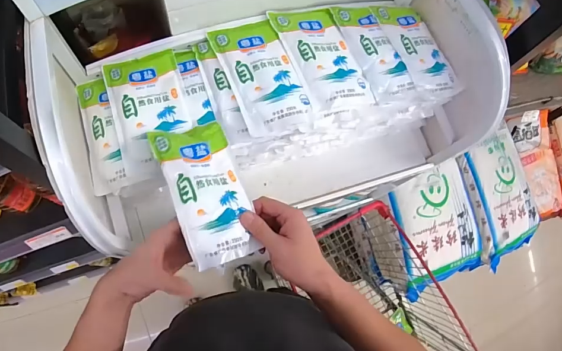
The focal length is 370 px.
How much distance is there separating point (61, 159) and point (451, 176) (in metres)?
1.163

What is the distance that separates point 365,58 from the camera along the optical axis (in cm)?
55.4

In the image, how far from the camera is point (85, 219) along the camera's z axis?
34.0 cm

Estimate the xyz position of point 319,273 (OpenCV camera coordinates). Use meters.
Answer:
(0.049, 0.116, 0.432)

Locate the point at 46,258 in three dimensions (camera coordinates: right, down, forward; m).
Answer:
(-0.682, 0.226, 0.888)

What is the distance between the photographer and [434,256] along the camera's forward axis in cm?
111.2

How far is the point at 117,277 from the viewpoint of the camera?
0.399 m

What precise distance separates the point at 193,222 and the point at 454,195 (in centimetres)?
100.7

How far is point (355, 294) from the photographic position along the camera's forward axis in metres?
0.440

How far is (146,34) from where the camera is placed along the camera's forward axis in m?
0.624

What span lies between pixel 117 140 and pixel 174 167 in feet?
0.342

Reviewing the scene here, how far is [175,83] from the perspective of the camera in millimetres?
511

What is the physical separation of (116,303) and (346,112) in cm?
41.6

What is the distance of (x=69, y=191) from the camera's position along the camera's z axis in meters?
0.322

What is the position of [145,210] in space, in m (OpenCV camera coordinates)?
(-0.230, 0.057, 0.590)

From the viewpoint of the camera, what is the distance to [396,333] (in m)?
0.433
